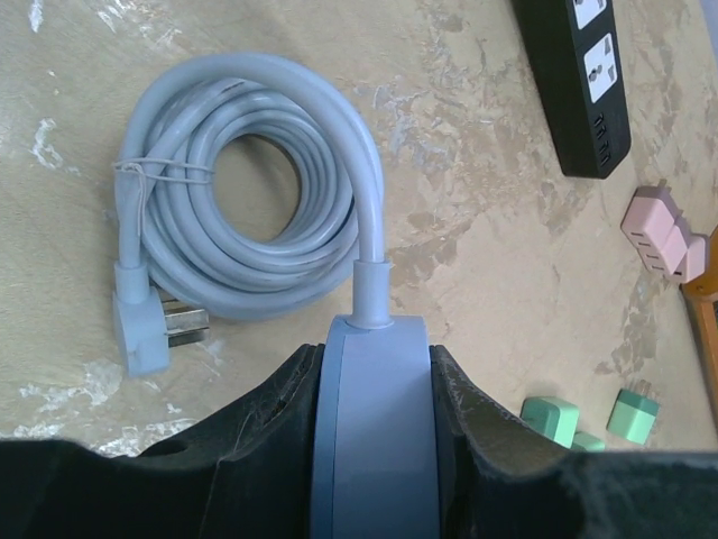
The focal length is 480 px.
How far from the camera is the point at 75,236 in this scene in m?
0.207

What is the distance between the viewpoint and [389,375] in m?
0.120

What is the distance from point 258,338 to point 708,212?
0.521 m

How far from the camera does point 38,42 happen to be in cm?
19.1

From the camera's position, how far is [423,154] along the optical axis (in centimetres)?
29.1

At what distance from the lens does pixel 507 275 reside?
13.67 inches

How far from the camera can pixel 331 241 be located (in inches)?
8.51

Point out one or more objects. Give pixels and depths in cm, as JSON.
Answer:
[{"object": "round blue-grey socket", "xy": [375, 439], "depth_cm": 10.9}]

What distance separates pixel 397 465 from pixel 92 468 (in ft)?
0.251

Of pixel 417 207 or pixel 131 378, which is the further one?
pixel 417 207

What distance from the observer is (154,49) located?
0.211 meters

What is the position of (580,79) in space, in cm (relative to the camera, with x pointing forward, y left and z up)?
(29.9, -14.3, 12.3)

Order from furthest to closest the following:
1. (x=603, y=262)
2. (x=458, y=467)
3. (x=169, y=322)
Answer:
(x=603, y=262) > (x=169, y=322) > (x=458, y=467)

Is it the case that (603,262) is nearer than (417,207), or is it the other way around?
(417,207)

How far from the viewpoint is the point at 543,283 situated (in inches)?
14.62

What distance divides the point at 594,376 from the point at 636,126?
9.12 inches

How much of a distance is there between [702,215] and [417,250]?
40.2 centimetres

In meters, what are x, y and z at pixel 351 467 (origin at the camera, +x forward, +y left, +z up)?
(0.106, 0.001, -0.044)
